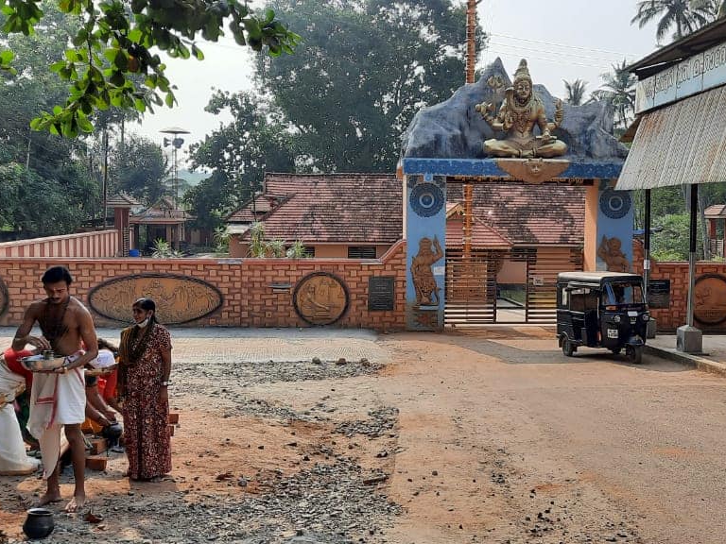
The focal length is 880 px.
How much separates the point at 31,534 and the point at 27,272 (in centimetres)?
1346

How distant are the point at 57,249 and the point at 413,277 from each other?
46.6 ft

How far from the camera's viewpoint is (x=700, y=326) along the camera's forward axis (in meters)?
19.0

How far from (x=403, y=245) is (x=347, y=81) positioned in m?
29.1

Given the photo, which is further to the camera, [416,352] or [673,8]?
[673,8]

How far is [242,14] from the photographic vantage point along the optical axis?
19.1ft

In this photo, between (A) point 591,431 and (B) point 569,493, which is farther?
(A) point 591,431

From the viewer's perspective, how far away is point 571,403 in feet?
35.9

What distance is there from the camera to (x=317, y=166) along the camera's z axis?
1915 inches

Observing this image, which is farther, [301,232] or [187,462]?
[301,232]

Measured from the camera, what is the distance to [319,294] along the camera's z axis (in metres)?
18.9

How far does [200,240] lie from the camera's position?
2143 inches

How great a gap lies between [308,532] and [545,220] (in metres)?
26.7

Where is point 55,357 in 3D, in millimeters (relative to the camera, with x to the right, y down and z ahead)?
(-2280, 638, 6786)

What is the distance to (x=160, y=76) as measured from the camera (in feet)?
21.7

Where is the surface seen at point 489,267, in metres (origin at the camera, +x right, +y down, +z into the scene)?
(3.41, -0.11, 23.44)

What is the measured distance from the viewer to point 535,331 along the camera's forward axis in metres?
19.5

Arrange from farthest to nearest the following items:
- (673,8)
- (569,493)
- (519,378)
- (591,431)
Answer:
1. (673,8)
2. (519,378)
3. (591,431)
4. (569,493)

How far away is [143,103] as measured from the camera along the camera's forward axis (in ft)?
22.8

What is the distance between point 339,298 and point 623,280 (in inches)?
261

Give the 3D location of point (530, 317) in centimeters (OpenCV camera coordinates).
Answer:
(406, 111, 2096)

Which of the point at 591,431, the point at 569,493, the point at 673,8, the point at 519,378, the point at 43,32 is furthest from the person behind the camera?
the point at 43,32

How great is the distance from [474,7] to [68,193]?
25030 mm
